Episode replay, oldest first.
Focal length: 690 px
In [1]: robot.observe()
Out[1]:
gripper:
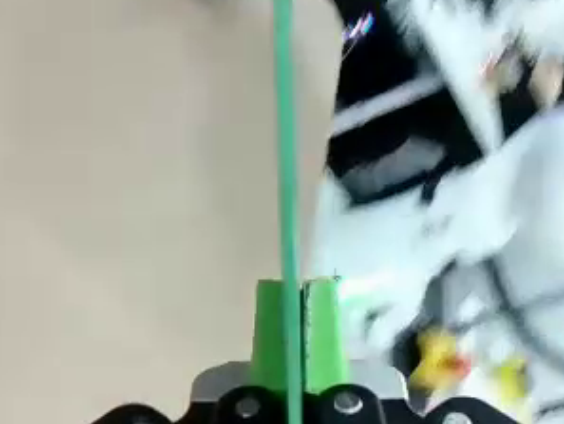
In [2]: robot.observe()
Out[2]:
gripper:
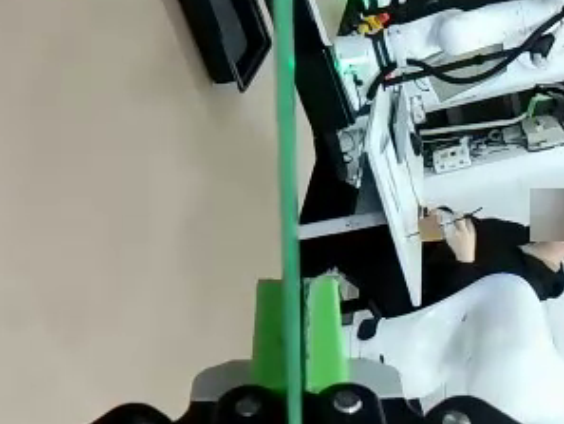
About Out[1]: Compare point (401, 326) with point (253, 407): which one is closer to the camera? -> point (253, 407)
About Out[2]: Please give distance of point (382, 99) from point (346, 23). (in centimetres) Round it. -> ~29 cm
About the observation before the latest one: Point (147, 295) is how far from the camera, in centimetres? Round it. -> ~43 cm
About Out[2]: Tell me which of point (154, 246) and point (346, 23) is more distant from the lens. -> point (346, 23)
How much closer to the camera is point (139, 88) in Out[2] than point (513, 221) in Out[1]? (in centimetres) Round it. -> 34 cm
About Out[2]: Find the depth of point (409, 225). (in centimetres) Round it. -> ~230 cm
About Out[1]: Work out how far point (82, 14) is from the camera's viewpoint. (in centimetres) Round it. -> ~46 cm
